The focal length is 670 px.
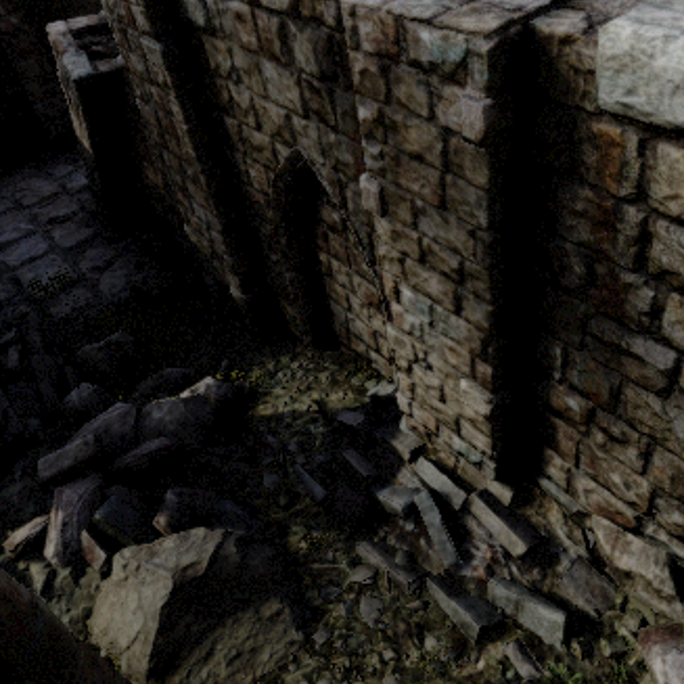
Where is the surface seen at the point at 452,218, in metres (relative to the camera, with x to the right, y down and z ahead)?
(0.78, -0.87, 4.57)

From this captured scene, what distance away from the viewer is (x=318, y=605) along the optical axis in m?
6.46

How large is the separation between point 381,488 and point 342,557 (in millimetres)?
766

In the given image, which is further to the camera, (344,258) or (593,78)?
(344,258)

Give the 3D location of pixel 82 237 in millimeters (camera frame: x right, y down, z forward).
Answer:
(-5116, -2141, 13573)

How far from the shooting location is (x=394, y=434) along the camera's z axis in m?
7.48

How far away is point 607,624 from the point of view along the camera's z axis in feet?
18.7

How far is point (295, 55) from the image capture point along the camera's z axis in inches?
221

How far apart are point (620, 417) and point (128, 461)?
206 inches

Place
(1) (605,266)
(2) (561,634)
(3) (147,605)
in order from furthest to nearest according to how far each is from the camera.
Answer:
(3) (147,605) → (2) (561,634) → (1) (605,266)

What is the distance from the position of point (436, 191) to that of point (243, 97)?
326cm

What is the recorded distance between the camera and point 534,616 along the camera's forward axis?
577 centimetres

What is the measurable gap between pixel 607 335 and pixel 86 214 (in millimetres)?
12250

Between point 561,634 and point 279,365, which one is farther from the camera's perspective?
point 279,365

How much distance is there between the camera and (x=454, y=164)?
4214mm

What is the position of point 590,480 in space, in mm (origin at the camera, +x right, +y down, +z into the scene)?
(2143, 1160, 5751)

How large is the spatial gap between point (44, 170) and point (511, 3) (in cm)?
1462

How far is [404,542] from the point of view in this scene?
6.70 m

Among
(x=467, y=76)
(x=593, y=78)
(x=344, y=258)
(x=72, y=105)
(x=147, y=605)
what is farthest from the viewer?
(x=72, y=105)

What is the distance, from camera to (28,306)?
12343 millimetres

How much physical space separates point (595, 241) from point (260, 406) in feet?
18.6

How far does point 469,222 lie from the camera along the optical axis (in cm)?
444

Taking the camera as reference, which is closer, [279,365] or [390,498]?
[390,498]
